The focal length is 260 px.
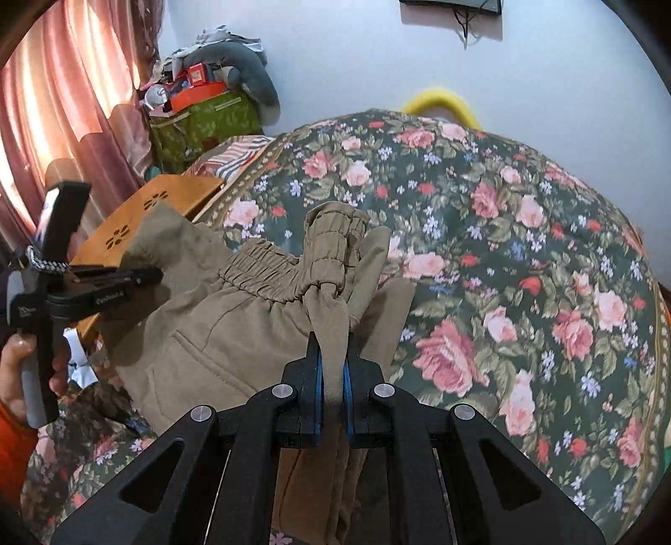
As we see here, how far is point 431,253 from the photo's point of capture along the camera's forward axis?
0.992 feet

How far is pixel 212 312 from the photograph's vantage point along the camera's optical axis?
184 millimetres

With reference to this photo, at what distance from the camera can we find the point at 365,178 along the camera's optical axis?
1.173ft

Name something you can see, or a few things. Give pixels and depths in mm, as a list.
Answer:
- waistband [269, 268]: 218 mm
- pants [235, 319]: 170 mm
- floral bedspread [524, 252]: 248 mm

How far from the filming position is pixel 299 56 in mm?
933

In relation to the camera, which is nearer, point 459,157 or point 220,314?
point 220,314

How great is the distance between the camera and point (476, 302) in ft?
0.618

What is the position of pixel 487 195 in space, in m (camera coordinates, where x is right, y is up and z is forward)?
(0.226, 0.117, 0.303)

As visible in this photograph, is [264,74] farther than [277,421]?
Yes

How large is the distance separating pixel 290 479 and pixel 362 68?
4.327ft

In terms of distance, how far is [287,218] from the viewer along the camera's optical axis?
34.5cm

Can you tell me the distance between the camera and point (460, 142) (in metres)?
0.348

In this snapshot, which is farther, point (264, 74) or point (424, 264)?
point (264, 74)

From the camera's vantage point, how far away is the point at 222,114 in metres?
1.037

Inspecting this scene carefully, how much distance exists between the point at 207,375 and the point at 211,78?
1.400 m

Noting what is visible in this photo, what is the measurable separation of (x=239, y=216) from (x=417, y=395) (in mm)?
320

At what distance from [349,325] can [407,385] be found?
0.173ft

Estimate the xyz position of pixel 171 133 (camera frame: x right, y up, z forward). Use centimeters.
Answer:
(-84.1, 77.5, 104.6)
